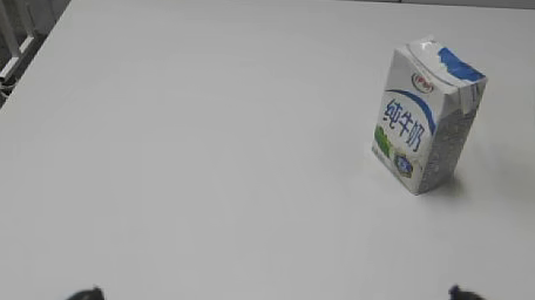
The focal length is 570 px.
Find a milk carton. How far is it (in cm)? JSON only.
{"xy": [433, 91], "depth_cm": 42.1}
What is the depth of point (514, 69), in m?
0.619
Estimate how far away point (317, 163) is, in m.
0.508
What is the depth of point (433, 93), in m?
0.422
